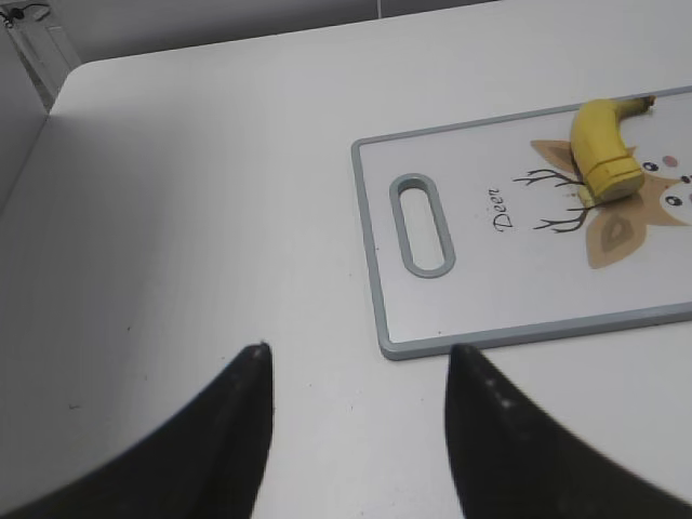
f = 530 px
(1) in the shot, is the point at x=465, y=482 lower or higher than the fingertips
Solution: lower
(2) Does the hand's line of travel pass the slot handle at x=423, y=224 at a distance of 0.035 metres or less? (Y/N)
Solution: N
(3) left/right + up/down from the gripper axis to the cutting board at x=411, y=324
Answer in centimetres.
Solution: 4.0 centimetres to the right, 11.0 centimetres down
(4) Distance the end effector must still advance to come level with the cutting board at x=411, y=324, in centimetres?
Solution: 22.6 centimetres
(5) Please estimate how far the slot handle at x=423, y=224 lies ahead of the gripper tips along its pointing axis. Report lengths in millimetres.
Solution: 307 millimetres
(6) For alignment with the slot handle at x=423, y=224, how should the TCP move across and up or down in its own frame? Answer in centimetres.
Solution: 5.6 centimetres to the right, 6.3 centimetres down
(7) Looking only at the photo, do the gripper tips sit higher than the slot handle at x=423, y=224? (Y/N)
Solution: N
